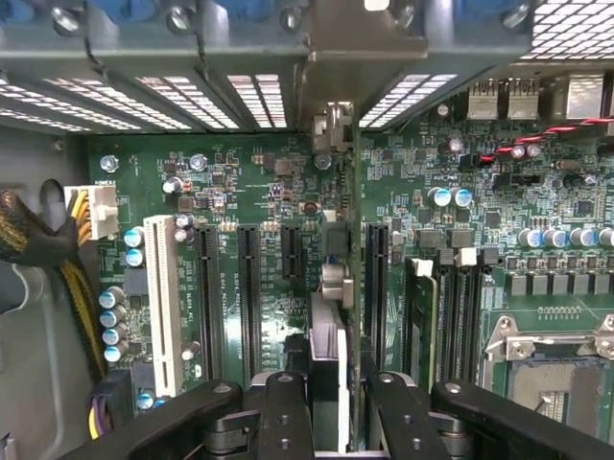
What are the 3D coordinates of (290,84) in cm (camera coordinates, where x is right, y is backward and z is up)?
(-0.4, -9.4, 3.7)

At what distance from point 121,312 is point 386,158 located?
5.84 inches

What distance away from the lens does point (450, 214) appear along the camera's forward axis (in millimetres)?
184

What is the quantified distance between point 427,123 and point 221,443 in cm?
15.6

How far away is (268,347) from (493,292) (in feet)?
0.383

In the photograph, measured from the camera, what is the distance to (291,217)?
0.182m

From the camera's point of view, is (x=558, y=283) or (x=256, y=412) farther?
(x=558, y=283)

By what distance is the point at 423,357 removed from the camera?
0.169 metres

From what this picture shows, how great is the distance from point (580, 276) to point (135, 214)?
0.218 metres

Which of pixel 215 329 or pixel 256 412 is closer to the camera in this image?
pixel 256 412

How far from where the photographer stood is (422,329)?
0.168 metres

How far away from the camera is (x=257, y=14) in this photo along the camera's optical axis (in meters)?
0.066

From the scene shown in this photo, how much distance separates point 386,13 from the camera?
0.068 m

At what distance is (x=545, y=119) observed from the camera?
163mm

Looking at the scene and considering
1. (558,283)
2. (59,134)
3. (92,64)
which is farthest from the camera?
(558,283)

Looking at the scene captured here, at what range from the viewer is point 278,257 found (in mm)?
184

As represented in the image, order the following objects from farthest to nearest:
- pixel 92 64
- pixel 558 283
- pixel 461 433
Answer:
pixel 558 283, pixel 461 433, pixel 92 64

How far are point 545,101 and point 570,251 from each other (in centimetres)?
7.7

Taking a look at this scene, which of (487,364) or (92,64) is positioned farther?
(487,364)

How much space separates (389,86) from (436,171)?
9.5 centimetres

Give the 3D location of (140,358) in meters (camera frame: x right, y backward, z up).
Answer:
(-0.083, -0.189, -0.062)

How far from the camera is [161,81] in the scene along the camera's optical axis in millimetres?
88

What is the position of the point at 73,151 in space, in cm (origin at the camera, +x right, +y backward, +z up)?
(-10.8, -17.3, 3.8)
